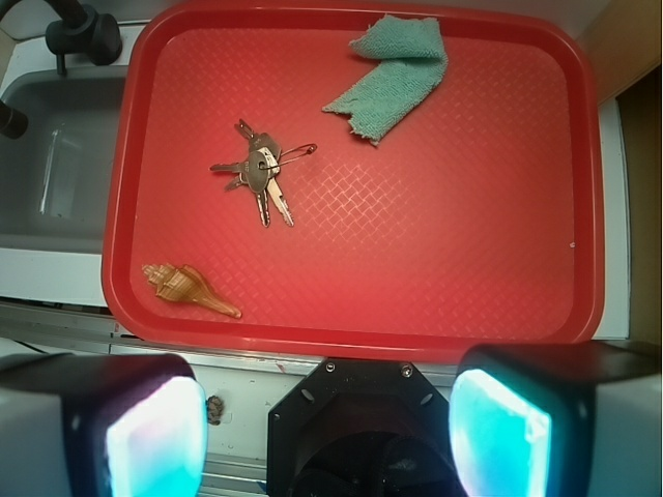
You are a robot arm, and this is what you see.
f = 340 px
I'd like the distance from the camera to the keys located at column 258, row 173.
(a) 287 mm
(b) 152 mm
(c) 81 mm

(a)

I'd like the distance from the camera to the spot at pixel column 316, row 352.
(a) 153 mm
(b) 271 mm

(b)

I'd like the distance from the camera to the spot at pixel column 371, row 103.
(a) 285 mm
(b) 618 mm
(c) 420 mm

(a)

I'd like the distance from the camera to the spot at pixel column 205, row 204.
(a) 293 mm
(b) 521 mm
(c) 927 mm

(a)

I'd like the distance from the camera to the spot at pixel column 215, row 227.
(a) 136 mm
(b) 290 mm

(b)

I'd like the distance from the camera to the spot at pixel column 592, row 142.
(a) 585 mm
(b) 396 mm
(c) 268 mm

(c)

